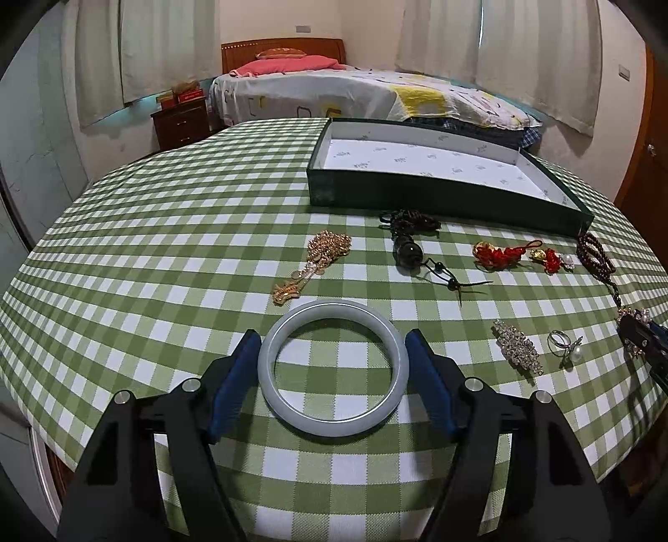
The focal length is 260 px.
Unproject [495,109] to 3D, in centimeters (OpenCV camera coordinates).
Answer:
(80.5, -80.5, 91.6)

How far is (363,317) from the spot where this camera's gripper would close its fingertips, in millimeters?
18

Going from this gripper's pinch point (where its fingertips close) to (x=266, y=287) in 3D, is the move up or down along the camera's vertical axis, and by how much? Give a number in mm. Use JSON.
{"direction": "up", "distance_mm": 24}

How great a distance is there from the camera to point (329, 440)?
93 millimetres

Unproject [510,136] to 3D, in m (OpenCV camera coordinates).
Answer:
(0.897, -0.681, 0.954)

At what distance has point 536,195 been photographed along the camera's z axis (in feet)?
0.879

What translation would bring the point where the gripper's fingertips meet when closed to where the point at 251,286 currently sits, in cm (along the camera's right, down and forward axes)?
(-5.2, -2.4, 2.5)

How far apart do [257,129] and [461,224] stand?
477 mm

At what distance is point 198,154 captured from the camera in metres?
0.345

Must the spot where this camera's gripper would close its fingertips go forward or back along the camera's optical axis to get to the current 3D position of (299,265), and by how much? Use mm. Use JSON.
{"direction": "forward", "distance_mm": 38}

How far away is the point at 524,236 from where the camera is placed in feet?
0.653

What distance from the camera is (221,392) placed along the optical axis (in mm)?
70

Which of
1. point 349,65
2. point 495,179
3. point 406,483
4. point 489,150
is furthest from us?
point 349,65

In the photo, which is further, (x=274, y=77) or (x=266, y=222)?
(x=274, y=77)

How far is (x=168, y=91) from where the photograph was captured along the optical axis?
4.595 feet

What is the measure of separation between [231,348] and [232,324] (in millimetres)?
15

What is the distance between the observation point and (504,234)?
0.199m

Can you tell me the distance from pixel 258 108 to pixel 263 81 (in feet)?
0.512

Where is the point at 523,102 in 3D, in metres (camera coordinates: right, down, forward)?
(1.224, -1.084, 1.060)

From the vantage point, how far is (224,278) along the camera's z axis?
0.523 ft

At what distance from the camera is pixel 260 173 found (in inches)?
10.73

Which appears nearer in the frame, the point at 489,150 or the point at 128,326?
the point at 128,326

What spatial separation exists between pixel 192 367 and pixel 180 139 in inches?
85.85

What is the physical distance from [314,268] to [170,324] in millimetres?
100

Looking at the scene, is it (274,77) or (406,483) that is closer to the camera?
(406,483)

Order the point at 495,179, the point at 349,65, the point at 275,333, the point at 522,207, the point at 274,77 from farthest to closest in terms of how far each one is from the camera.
the point at 349,65
the point at 274,77
the point at 495,179
the point at 522,207
the point at 275,333

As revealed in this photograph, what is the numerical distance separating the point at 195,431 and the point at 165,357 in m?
0.087
